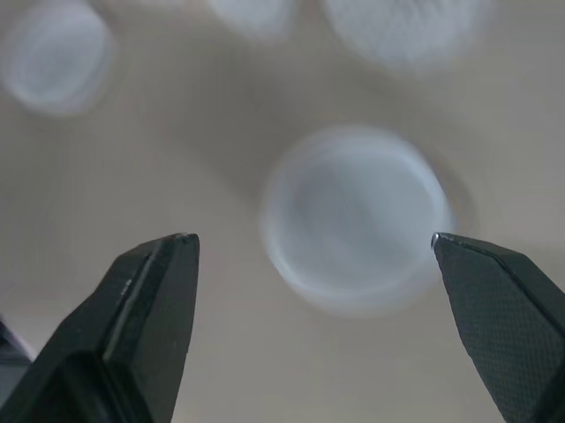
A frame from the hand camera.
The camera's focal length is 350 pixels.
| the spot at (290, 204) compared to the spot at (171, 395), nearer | spot at (171, 395) |
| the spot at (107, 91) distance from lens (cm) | 18.7 |
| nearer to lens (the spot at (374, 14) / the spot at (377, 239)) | spot at (377, 239) |
